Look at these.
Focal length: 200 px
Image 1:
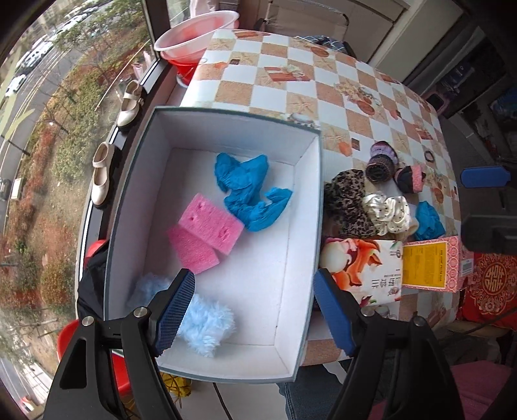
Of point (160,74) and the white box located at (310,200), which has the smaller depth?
white box located at (310,200)
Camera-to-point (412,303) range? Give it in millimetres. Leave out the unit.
286
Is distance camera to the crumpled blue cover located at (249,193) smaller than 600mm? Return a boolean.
True
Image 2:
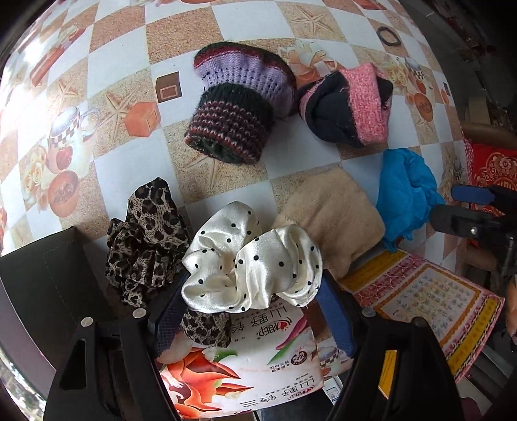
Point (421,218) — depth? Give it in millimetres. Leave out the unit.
126
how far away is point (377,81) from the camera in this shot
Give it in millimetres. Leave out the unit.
88
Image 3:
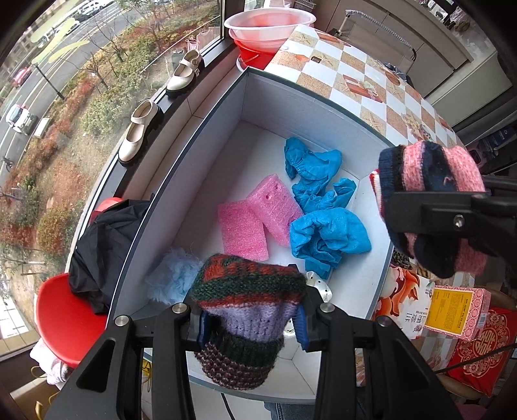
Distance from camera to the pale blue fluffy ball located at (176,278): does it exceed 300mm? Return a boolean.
False
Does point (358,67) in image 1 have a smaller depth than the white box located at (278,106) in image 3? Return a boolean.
False
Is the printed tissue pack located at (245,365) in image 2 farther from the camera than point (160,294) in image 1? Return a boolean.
True
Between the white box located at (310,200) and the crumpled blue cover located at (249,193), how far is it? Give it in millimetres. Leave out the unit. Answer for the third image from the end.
77
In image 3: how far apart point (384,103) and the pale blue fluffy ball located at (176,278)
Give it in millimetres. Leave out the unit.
503
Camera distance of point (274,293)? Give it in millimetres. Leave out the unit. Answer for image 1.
264
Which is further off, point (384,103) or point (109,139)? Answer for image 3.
point (109,139)
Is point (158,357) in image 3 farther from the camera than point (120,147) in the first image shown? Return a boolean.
False
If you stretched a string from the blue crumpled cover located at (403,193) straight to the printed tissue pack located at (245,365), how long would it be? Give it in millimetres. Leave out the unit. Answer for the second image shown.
168
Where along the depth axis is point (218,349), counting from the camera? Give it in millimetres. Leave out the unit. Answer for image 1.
220
